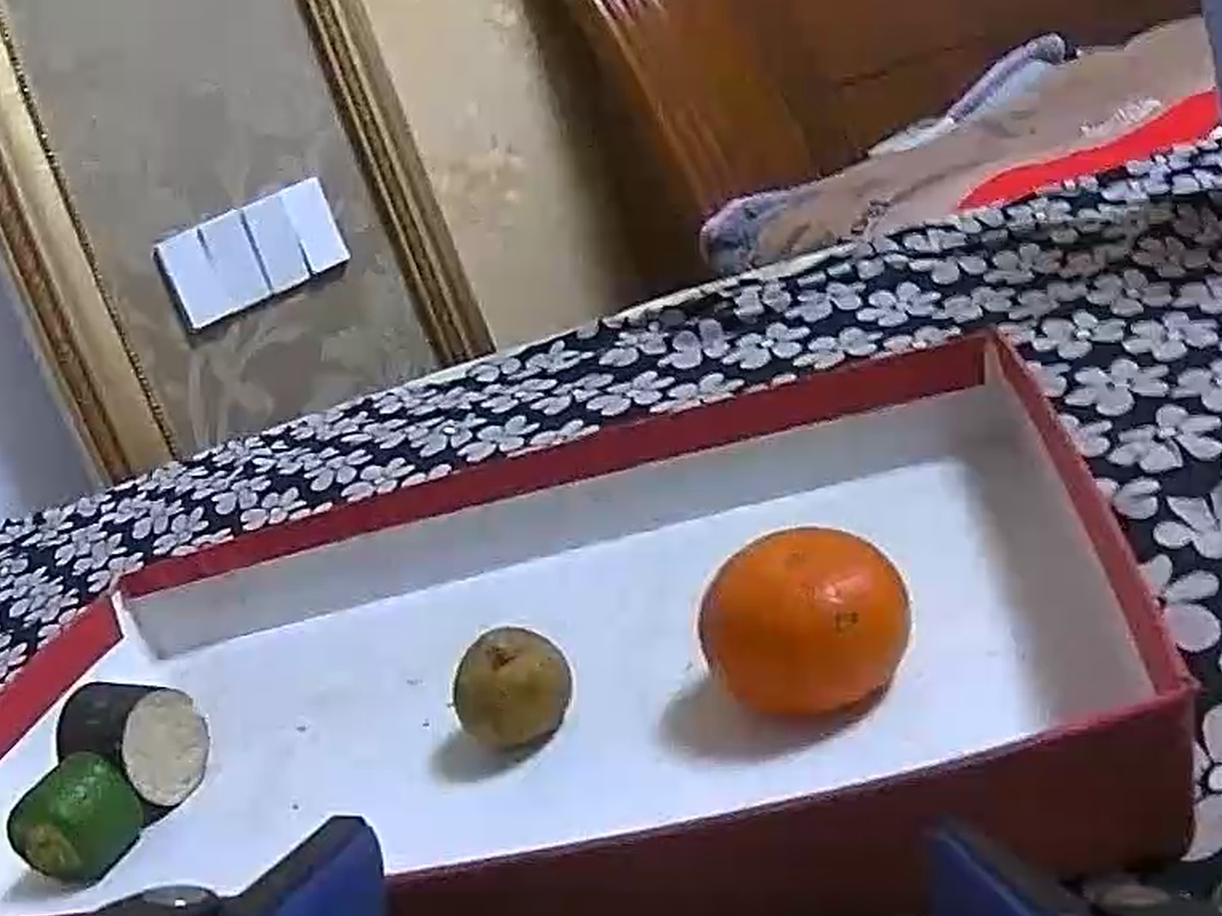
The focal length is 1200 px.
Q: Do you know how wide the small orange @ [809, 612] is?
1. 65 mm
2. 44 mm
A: 2. 44 mm
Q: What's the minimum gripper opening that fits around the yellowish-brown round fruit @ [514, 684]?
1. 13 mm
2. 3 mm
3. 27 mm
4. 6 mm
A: 3. 27 mm
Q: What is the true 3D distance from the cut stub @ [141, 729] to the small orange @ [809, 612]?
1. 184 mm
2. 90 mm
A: 1. 184 mm
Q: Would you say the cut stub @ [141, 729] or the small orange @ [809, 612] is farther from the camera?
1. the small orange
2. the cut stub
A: 2. the cut stub
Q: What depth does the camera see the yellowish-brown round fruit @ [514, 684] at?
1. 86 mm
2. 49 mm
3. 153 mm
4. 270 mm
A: 4. 270 mm
